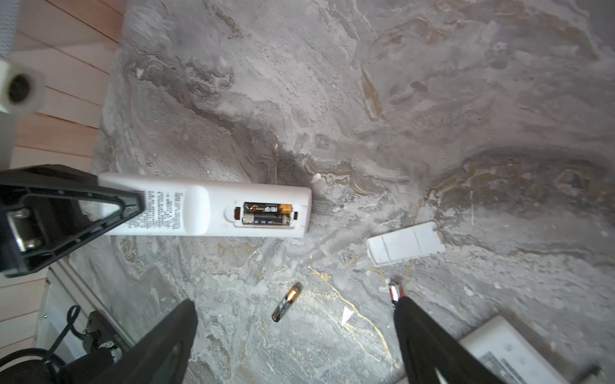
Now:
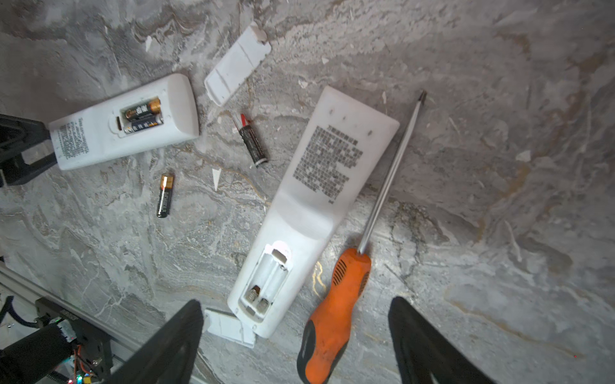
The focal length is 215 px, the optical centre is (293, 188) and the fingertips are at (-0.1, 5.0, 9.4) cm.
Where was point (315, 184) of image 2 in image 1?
out of view
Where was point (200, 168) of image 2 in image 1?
[331, 299]
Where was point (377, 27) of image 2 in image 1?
[560, 289]
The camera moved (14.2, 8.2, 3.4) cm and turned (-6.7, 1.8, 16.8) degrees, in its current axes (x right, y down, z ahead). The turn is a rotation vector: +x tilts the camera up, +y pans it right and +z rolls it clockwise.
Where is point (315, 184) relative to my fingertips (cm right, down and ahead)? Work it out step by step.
Match in image 1: out of view, so can't triangulate
Depth ≈ 13.7 cm
Right of the camera = (x - centre x) × depth / focal length = (315 - 293) × 13.7 / 215 = 1.4 cm
Down from the camera = (y - centre y) × depth / focal length = (184 - 188) × 13.7 / 215 = -0.3 cm
Offset = (right, down, depth) - fingertips = (1.4, -0.3, 13.7) - (-0.1, 5.0, 9.4) = (1.5, -5.3, 4.3) cm
Would closing now pinch that exact spot? no
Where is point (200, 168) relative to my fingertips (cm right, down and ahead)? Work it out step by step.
Match in image 1: (331, 299)
Lens distortion: small
Corrected for the turn = (331, 299) rotated by (6.7, -1.8, -16.8) degrees = (348, 255)
Disparity in x = 348 - 200 = 148 px
Pixels from centre = 348 - 293 = 55 px
Depth = (focal length × move right - pixels from centre × move ahead) / disparity = (215 × 14.2 - 55 × 3.4) / 148 = (3053 - 187) / 148 = 2866 / 148 = 19.4 cm
Right of the camera = (x - centre x) × depth / focal length = (200 - 293) × 19.4 / 215 = -8.4 cm
Down from the camera = (y - centre y) × depth / focal length = (168 - 188) × 19.4 / 215 = -1.8 cm
Offset = (right, down, depth) - fingertips = (-8.4, -1.8, 19.4) - (-0.1, 5.0, 9.4) = (-8.3, -6.8, 10.0) cm
Would closing now pinch that exact spot? no
